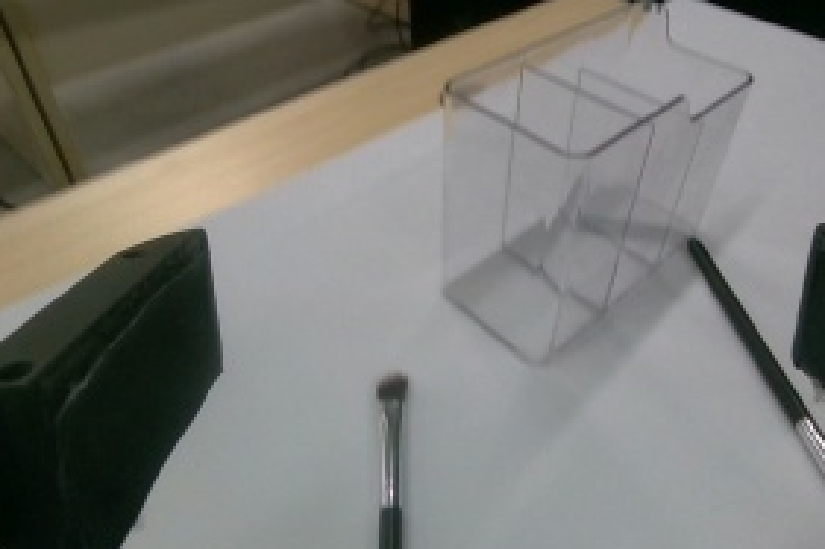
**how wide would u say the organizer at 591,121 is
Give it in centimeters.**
14.8

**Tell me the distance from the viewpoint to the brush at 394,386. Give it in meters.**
0.239

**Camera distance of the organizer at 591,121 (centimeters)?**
23.4

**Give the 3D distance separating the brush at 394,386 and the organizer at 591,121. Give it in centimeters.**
12.2

